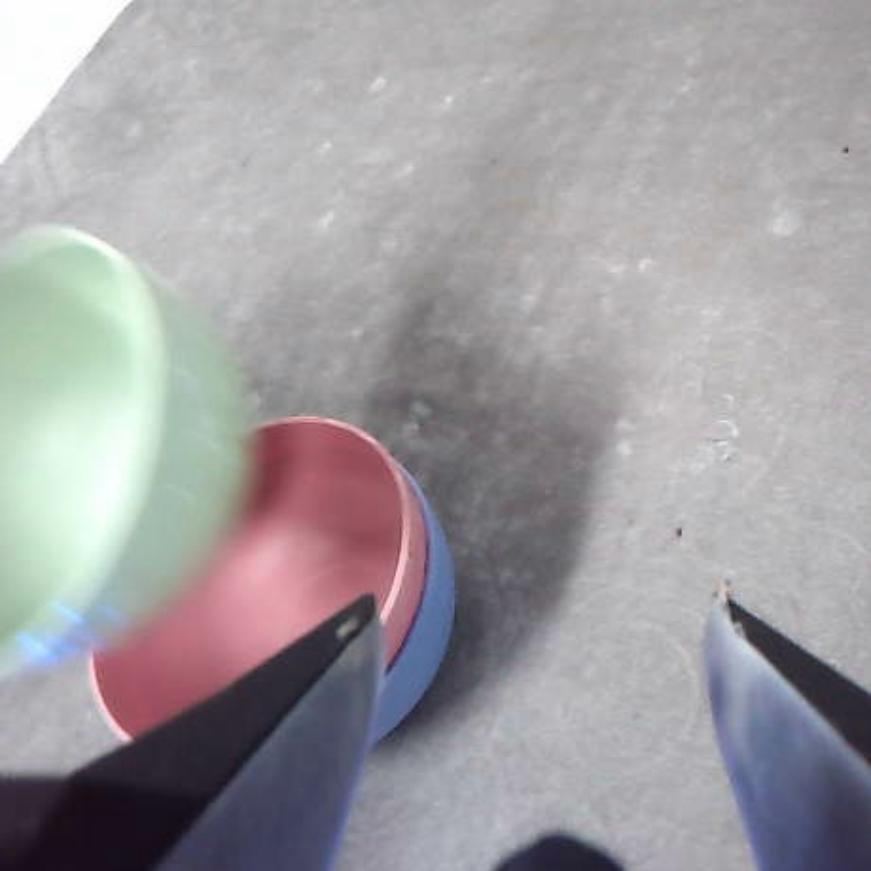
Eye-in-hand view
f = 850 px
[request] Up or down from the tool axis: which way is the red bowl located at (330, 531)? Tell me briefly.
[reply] Go down.
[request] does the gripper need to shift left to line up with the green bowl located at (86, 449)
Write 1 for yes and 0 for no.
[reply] 1
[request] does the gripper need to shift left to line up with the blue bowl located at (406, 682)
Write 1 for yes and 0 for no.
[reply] 1
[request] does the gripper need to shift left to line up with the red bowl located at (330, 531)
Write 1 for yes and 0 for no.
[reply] 1
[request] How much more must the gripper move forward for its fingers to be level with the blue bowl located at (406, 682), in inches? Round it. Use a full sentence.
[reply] Projected onto the approach axis, the distance from the fingertips to the blue bowl located at (406, 682) comes to 7 in.
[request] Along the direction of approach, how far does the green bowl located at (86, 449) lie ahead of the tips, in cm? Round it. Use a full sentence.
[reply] Along the tool axis, the green bowl located at (86, 449) sits beyond the tool tip by 21 cm.
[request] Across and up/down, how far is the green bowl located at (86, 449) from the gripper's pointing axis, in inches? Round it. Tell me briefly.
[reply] Move the gripper 7 in left and 2 in down.
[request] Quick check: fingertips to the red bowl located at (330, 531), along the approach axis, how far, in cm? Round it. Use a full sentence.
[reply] In the pointing direction, the distance still to close between the jaws and the red bowl located at (330, 531) is 26 cm.
